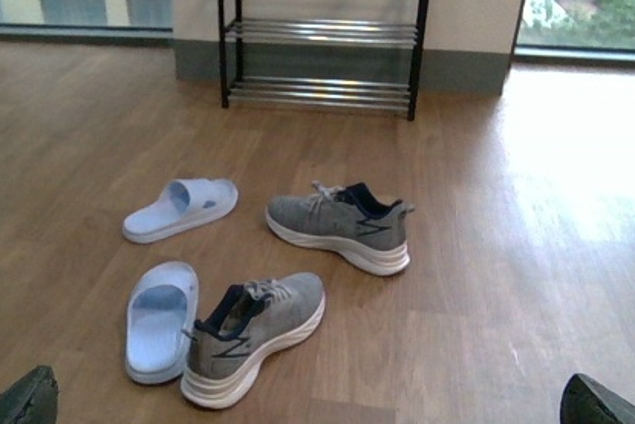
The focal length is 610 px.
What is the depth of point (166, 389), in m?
0.77
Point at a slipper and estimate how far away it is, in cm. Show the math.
Position in the image: (190, 202)
Opposite edges: (122, 225), (235, 186)
Apparent span = sqrt((235 - 122)^2 + (225 - 186)^2) = 120 px
Actual span: about 22.9 cm
Distance = focal length * actual span / apparent span = 610 * 22.9 / 120 = 116.4 cm
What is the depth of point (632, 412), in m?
0.09
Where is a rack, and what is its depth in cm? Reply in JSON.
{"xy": [237, 88], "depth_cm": 170.1}
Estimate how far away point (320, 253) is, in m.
1.03
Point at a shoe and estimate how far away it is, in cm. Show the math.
Position in the image: (262, 317)
Opposite edges: (220, 304), (268, 355)
Apparent span = sqrt((268 - 220)^2 + (355 - 304)^2) = 70 px
Actual span: about 9.0 cm
Distance = focal length * actual span / apparent span = 610 * 9.0 / 70 = 78.4 cm
